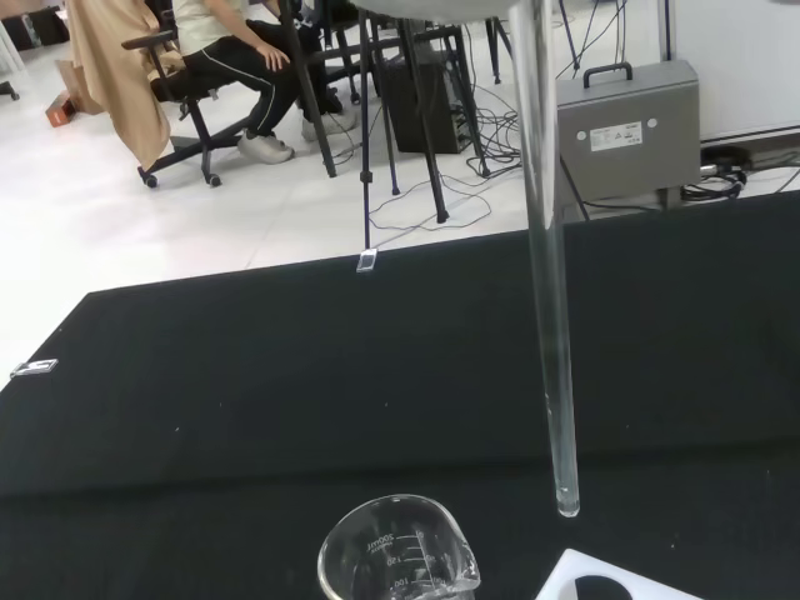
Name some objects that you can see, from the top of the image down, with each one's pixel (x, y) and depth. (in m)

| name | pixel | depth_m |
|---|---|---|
| beige cloth | [118, 79] | 3.245 |
| black office chair | [181, 88] | 3.311 |
| orange box | [61, 111] | 4.713 |
| gray metal case | [620, 136] | 2.172 |
| metal clip | [368, 259] | 0.822 |
| metal clip | [40, 366] | 0.776 |
| glass beaker | [394, 546] | 0.388 |

